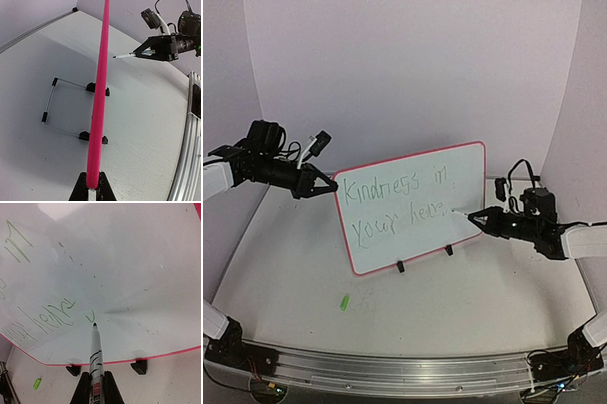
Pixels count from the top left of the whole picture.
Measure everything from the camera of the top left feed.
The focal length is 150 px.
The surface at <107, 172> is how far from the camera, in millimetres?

Around 350 millimetres.

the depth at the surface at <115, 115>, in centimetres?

Around 45 centimetres.

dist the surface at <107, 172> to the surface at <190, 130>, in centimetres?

Around 36 centimetres.

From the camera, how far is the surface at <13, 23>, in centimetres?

Around 46 centimetres.

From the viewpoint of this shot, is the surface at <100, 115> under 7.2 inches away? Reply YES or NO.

YES.

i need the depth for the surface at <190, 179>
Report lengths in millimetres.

Around 389 millimetres.

